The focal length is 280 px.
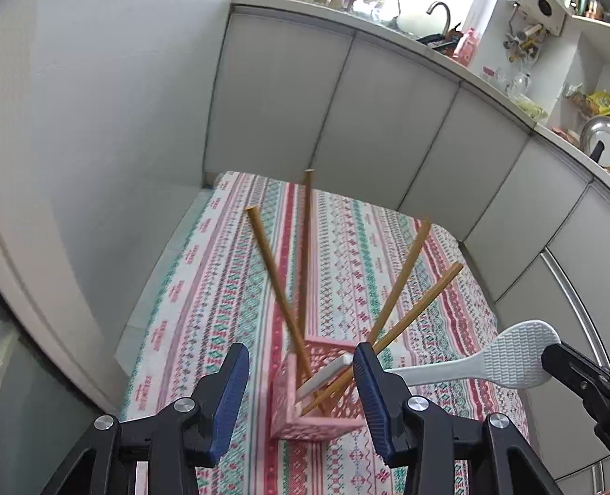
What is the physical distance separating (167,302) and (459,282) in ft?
1.806

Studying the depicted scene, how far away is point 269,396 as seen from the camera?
272mm

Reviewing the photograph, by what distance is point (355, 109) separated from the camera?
0.882 m

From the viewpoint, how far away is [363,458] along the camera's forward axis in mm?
240

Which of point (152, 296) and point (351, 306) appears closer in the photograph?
point (351, 306)

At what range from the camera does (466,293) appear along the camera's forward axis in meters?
0.518

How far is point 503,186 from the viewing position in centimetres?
99.7

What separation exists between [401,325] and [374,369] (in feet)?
0.452

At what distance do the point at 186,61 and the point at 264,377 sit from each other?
2.328ft

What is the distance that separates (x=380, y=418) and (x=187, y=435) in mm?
57

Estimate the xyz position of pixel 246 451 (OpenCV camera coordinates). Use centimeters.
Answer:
(-5.7, 19.7, 22.0)

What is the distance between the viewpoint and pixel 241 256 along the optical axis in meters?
0.423

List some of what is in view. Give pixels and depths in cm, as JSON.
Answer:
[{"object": "white spoon", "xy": [323, 378], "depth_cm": 16.5}, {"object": "pink basket", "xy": [321, 401], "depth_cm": 20.6}, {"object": "rice paddle", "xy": [496, 359], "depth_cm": 14.6}]

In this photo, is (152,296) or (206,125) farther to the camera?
(206,125)

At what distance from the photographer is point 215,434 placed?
0.207ft

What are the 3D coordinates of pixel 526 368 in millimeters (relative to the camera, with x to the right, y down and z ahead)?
(146, 73, 129)

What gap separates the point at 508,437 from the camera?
0.049m

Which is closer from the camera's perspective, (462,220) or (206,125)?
(206,125)
